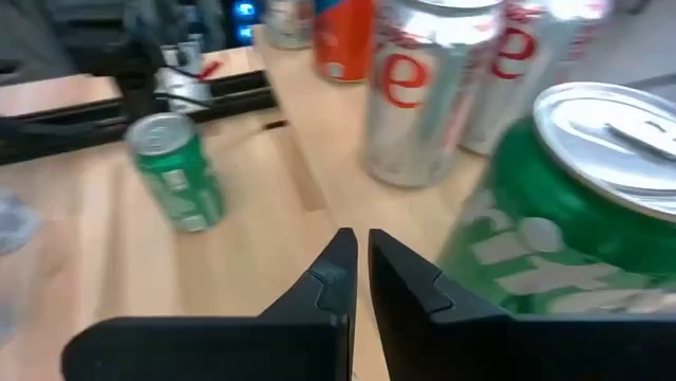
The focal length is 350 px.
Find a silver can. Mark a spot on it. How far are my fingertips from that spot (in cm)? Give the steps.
Where the fingertips would meet: pixel (369, 244), depth ≈ 10.9 cm
Silver can: pixel (435, 40), depth ≈ 15.8 cm
Forward = object depth − fingertip depth = 15.8 − 10.9 = 4.9 cm
Right of the fingertips ≈ 3.5 cm
Down from the fingertips ≈ -8.5 cm
Distance = √(forward² + right² + down²) = √(4.9² + 3.5² + (-8.5)²) = 10.4 cm
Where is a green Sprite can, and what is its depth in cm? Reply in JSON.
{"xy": [172, 163], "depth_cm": 29.5}
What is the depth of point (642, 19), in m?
2.51
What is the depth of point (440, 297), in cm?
6.4
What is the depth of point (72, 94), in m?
0.53
